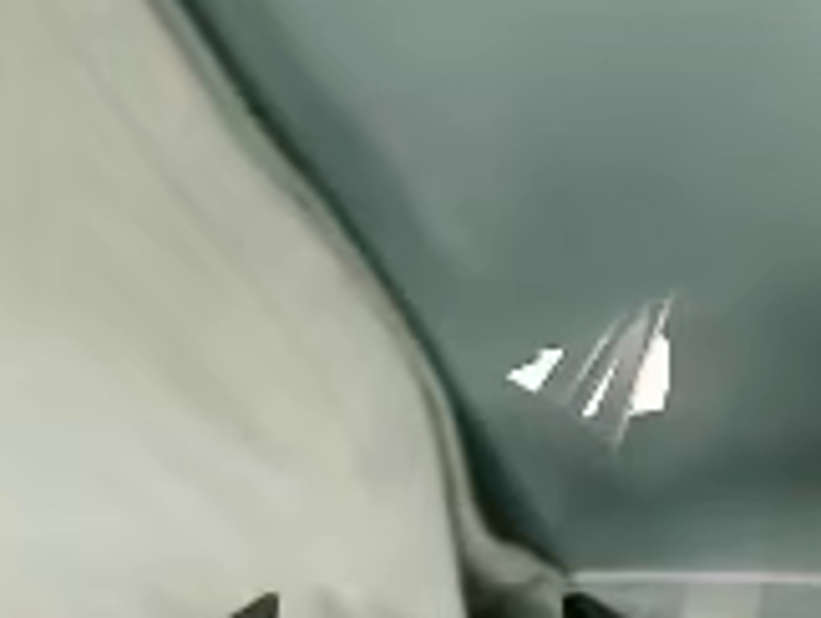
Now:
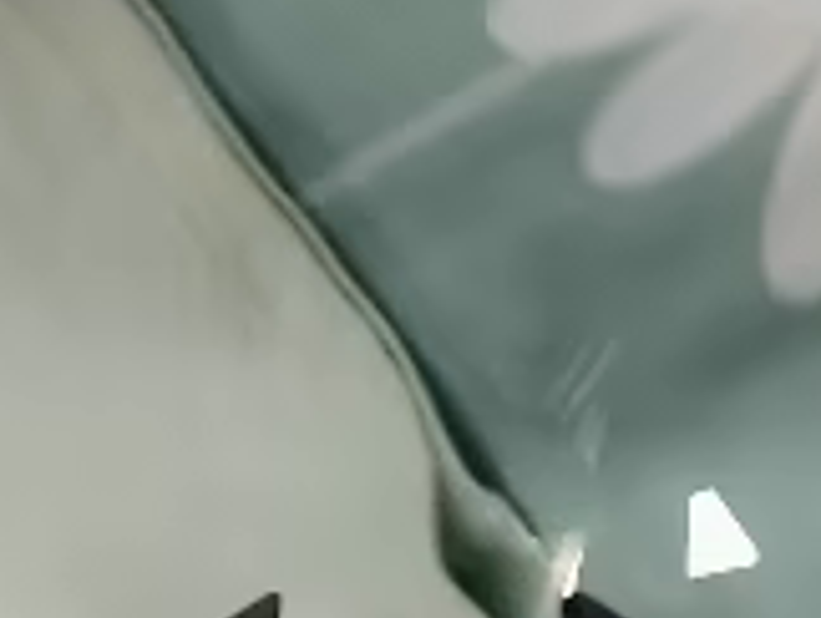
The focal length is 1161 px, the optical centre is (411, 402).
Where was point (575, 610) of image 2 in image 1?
on the gripper
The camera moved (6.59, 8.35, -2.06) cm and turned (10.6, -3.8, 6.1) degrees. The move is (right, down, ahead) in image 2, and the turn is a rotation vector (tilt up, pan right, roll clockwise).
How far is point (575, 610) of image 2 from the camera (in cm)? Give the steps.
In image 1: it moves with the camera, so can't triangulate
Estimated depth: about 18.7 cm
